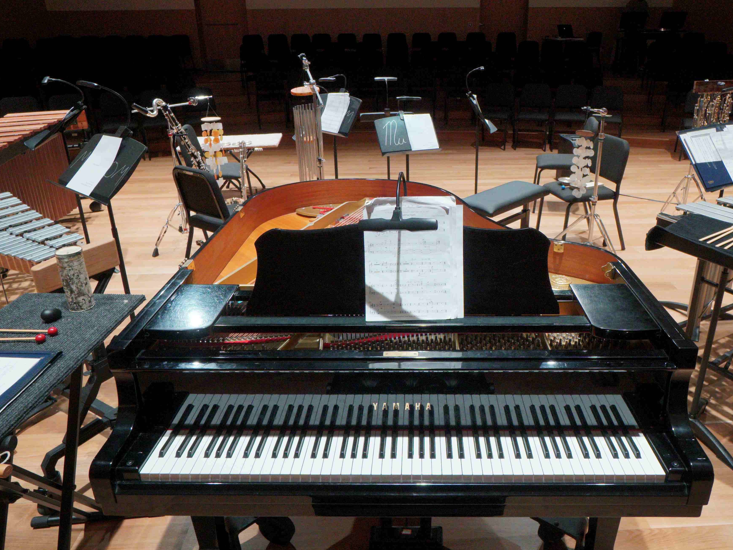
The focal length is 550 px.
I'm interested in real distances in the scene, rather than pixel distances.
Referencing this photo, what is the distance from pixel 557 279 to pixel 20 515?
7.14 feet

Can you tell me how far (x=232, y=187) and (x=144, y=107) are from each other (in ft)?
5.00

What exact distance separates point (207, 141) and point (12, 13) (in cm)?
811

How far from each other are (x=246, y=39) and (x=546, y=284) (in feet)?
27.9

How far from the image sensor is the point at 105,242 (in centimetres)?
344

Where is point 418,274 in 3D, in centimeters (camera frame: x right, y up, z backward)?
(14, 1, -142)

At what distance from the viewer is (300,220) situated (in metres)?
2.95

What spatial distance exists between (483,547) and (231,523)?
837mm

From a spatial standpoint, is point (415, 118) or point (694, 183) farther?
point (694, 183)

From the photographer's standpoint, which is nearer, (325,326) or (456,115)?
(325,326)

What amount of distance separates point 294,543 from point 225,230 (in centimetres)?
116

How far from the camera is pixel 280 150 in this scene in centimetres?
748

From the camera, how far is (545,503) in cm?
125

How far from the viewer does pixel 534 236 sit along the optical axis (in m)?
1.39

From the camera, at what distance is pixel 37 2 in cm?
1016

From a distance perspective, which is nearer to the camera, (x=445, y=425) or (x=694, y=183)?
(x=445, y=425)

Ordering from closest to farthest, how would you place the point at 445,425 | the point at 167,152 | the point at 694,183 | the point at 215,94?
1. the point at 445,425
2. the point at 694,183
3. the point at 167,152
4. the point at 215,94

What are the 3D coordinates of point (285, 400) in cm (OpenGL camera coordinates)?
(-19, -30, -141)

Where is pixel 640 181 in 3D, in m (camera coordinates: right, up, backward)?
(2.98, 1.01, -5.65)

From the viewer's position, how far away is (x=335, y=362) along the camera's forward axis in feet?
4.36

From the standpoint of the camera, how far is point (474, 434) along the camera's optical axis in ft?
4.39

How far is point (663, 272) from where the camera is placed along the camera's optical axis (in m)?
3.71

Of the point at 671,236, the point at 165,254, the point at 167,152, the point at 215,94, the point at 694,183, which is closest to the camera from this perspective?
the point at 671,236
